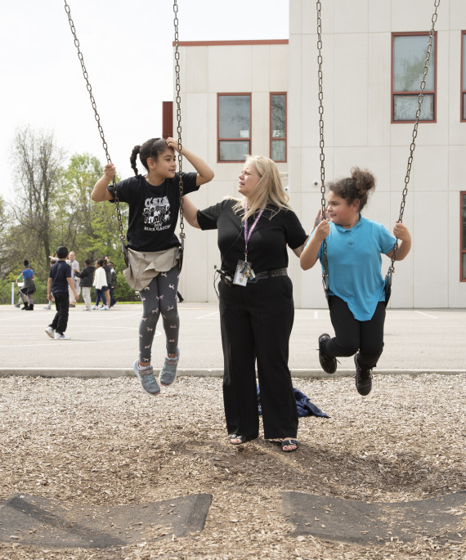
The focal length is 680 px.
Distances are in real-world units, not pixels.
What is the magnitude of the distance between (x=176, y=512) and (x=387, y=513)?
1183mm

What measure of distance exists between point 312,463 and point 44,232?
140 ft

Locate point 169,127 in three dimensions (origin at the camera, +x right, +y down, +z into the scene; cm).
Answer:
(-265, -635, 2856)

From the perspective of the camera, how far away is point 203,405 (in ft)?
21.5

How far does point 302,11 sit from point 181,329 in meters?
13.1

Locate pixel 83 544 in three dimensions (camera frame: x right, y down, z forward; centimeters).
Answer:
(-73, 129, 334)

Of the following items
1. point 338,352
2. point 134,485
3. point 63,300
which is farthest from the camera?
point 63,300

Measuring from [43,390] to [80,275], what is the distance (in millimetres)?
16260

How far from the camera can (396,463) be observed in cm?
477

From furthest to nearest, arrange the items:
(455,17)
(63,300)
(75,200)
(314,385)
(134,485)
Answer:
(75,200), (455,17), (63,300), (314,385), (134,485)

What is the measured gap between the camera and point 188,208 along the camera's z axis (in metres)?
5.23

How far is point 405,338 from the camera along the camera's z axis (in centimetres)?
1273

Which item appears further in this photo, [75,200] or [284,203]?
[75,200]

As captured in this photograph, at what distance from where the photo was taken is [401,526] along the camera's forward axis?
3.58 meters

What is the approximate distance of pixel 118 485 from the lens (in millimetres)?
4340

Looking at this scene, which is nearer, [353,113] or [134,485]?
[134,485]

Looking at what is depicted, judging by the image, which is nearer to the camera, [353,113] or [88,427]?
[88,427]

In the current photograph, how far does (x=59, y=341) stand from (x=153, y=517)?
964cm

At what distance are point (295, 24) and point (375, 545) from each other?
21.8 m

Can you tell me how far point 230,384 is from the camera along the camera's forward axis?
4.98 meters

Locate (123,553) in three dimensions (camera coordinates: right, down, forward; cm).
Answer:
(-51, 127, 317)

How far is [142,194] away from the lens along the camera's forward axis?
5293mm

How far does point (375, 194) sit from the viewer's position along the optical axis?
22.7 m
